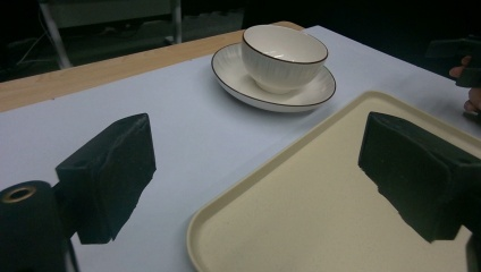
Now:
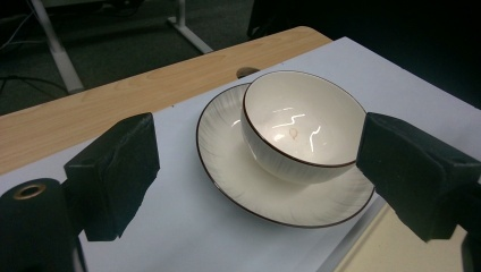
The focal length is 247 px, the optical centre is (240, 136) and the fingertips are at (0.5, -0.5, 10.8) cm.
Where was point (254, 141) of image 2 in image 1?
[256, 59]
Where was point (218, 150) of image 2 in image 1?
[227, 79]
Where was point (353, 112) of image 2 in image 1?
[319, 50]
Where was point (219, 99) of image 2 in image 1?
[224, 50]
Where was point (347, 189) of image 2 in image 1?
[318, 90]
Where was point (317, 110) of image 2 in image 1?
[294, 51]
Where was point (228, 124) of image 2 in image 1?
[232, 67]
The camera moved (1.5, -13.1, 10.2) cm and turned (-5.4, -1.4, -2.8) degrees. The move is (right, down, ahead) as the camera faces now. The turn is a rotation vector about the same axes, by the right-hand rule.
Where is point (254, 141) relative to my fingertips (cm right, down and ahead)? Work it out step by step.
In image 1: (256, 59)
Lens distortion: small
With the camera's turn undone = (256, 59) rotated by (5.4, 1.4, 2.8) degrees = (267, 33)
Parallax in y = 33 - 141 = -108 px
Pixels from centre = 33 - 136 = -103 px
Depth = (focal length · move down - pixels from centre · move ahead) / parallax = (247 · (-13.1) - (-103) · 10.2) / (-108) = (-3235.7 - (-1050.6)) / (-108) = -2185.1 / (-108) = 20.2 cm
Right of the camera = (x - centre x) · depth / focal length = (254 - 240) · 20.2 / 247 = 1.1 cm
Down from the camera = (y - centre y) · depth / focal length = (141 - 136) · 20.2 / 247 = 0.4 cm
Offset = (right, down, depth) - fingertips = (1.1, 0.4, 20.2) - (0.5, -0.5, 10.8) = (0.6, 0.9, 9.4) cm
Between the fingers? no
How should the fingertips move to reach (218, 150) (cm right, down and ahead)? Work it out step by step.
In image 1: (227, 79)
Lens distortion: small
With the camera's turn undone = (227, 79) rotated by (5.4, 1.4, 2.8) degrees = (236, 53)
Parallax in y = 53 - 150 = -97 px
Pixels from centre = 53 - 136 = -83 px
Depth = (focal length · move down - pixels from centre · move ahead) / parallax = (247 · (-13.1) - (-83) · 10.2) / (-97) = (-3235.7 - (-846.6)) / (-97) = -2389.1 / (-97) = 24.6 cm
Right of the camera = (x - centre x) · depth / focal length = (218 - 240) · 24.6 / 247 = -2.2 cm
Down from the camera = (y - centre y) · depth / focal length = (150 - 136) · 24.6 / 247 = 1.4 cm
Offset = (right, down, depth) - fingertips = (-2.2, 1.4, 24.6) - (0.5, -0.5, 10.8) = (-2.7, 1.9, 13.8) cm
Between the fingers? no
